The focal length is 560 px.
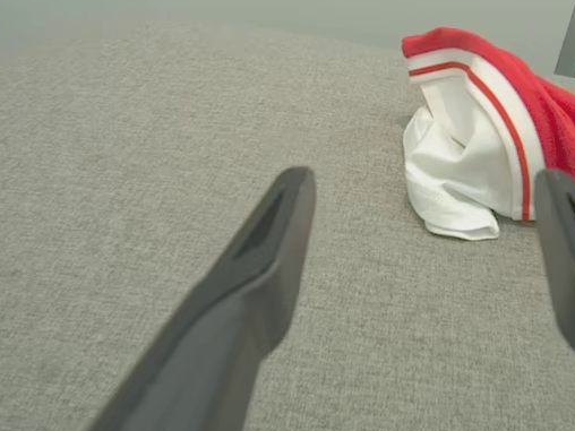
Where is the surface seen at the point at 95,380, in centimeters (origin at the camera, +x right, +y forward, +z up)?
(-6.6, 21.8, -5.7)

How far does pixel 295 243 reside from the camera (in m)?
0.091

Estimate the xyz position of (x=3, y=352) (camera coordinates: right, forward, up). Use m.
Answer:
(-0.100, 0.228, -0.049)

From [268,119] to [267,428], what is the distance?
0.190 meters

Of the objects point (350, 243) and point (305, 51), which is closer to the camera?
point (350, 243)

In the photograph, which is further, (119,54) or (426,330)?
(119,54)

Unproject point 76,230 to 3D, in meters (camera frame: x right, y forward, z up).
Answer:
(-0.092, 0.272, -0.005)

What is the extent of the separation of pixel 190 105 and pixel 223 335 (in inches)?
11.54

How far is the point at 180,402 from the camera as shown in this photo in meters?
0.070

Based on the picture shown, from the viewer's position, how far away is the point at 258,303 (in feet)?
0.266

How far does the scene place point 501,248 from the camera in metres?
0.252

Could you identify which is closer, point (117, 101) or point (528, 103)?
point (528, 103)

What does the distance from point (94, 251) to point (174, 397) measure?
204mm

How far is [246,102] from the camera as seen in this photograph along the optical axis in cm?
35.6

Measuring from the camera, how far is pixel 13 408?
0.212 m

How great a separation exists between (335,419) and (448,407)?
0.041 meters

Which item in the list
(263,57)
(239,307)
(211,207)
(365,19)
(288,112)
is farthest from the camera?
(365,19)

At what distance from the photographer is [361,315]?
230mm

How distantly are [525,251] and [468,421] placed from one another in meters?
0.092

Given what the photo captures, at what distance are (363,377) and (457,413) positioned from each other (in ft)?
0.120

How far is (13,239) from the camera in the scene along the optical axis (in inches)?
10.61

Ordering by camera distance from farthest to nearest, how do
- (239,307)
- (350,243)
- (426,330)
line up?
(350,243), (426,330), (239,307)

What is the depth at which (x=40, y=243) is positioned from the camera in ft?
0.874
